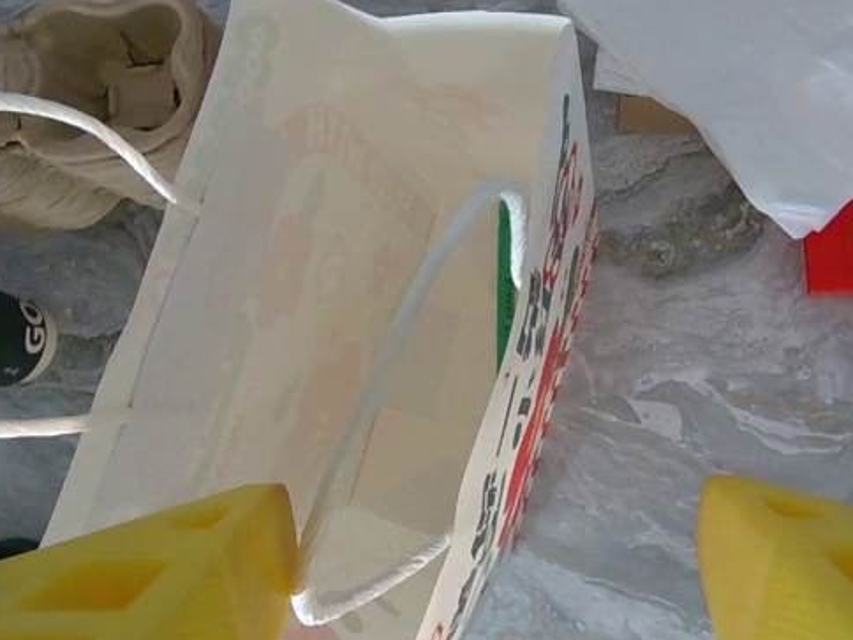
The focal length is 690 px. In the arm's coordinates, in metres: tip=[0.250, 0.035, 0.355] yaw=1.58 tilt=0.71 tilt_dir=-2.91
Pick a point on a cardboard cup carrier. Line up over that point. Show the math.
Cardboard cup carrier: pixel (81, 76)
Going straight down, the gripper lands at: (601, 447)
Offset right in the image ~ -0.283 m
Offset up in the image ~ 0.217 m
Image right, in the arm's axes = (cos(yaw), sin(yaw)) = (cos(1.58), sin(1.58)) = (-0.009, 1.000)
Image up, in the arm's axes = (-sin(yaw), cos(yaw)) = (-1.000, -0.009)
Move = offset right * image right + offset up * image up = -0.283 * (-0.009, 1.000) + 0.217 * (-1.000, -0.009) = (-0.214, -0.285) m
Goal = tip + move = (0.250, 0.035) + (-0.214, -0.285) = (0.036, -0.250) m
Distance to move = sqrt((-0.214)**2 + (-0.285)**2) = 0.356 m
Lined up to begin with (within 0.02 m)? 0.356 >= 0.02, so no
